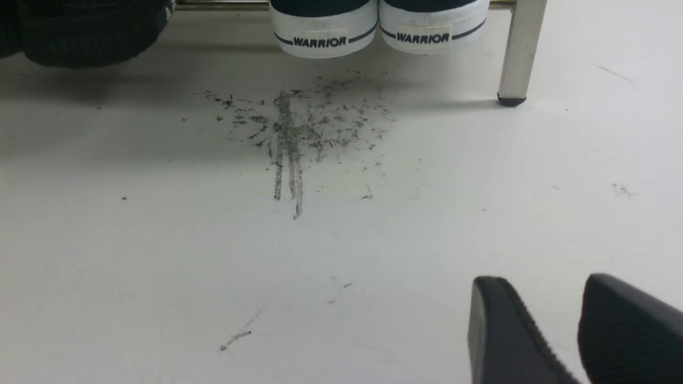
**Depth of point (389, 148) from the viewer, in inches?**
roughly 14.1 inches

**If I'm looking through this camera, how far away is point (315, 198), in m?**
roughly 0.325 metres

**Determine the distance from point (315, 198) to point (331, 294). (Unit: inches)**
roughly 3.1 inches

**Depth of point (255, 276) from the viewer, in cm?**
roughly 28.0 centimetres

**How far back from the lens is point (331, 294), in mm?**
roughly 268 millimetres

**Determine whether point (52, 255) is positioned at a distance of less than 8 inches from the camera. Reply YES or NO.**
NO

